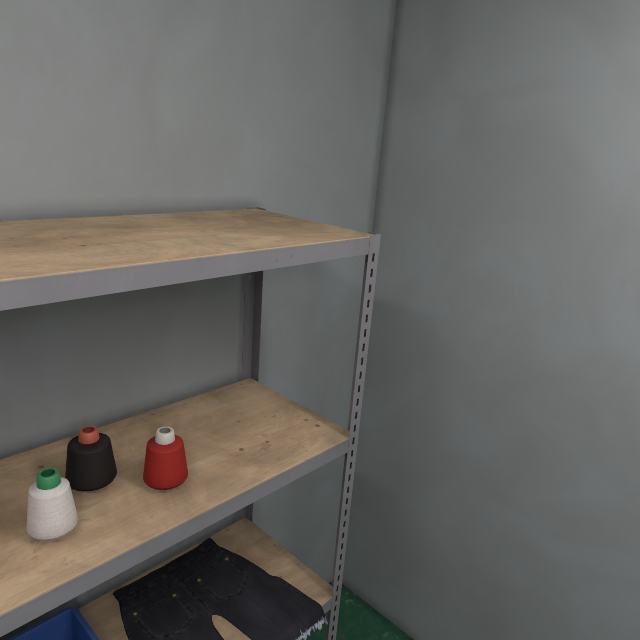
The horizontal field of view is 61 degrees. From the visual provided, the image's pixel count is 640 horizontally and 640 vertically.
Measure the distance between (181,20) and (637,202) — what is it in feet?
3.94

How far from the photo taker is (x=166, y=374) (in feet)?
4.95

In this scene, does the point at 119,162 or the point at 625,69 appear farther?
the point at 625,69

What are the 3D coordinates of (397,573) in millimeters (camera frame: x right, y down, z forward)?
(315, 1029, 2220)

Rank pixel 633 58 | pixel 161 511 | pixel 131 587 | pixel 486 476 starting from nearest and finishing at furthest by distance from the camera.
pixel 161 511 → pixel 633 58 → pixel 131 587 → pixel 486 476

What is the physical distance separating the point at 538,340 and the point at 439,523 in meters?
0.82

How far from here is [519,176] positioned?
1.58 m

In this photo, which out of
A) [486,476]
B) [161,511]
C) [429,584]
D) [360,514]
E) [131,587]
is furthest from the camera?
[360,514]

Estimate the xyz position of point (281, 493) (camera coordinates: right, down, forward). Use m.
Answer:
(-0.143, 0.645, 2.034)

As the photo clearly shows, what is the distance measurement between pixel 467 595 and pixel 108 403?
146.2cm

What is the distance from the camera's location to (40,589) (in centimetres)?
90.4

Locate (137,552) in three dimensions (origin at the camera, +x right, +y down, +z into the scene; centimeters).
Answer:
(-34.0, 43.3, 101.8)

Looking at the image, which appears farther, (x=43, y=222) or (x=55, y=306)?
(x=55, y=306)

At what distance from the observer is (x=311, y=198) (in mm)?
1725

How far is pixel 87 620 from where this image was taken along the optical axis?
1.47m

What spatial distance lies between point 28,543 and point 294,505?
1.24 meters

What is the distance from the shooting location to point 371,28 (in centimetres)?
171.1

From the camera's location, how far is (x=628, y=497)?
1.54 m

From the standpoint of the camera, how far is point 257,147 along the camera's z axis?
59.84 inches

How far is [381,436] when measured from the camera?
7.038ft

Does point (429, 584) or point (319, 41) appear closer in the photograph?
point (319, 41)

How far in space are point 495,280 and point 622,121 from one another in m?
0.54

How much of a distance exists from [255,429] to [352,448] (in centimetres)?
26.2
